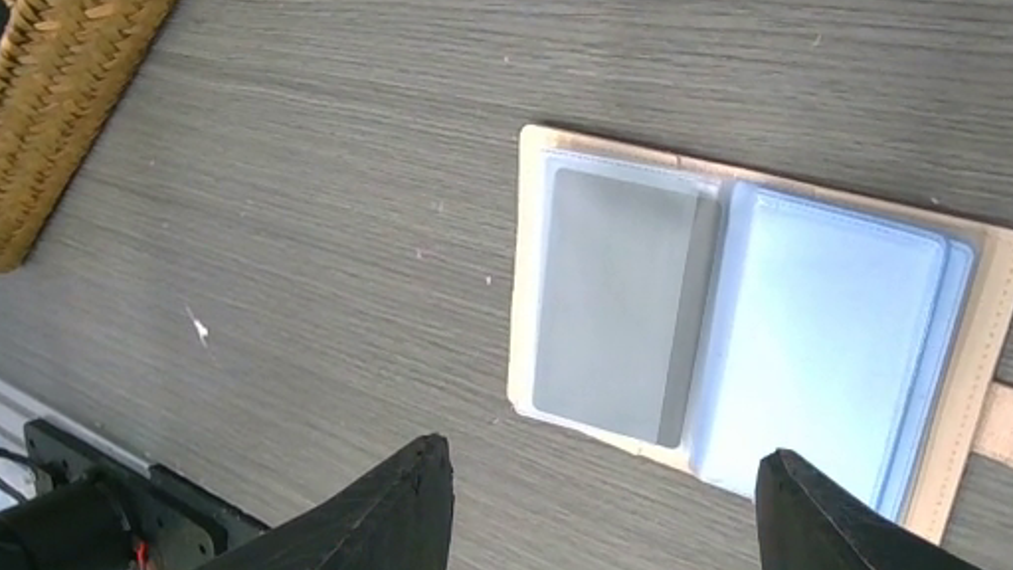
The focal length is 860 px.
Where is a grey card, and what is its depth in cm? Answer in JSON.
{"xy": [630, 214], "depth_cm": 26.3}
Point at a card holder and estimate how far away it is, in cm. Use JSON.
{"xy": [944, 414], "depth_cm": 23.7}
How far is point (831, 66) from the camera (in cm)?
23.0
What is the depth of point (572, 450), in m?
0.32
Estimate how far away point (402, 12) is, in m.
0.30
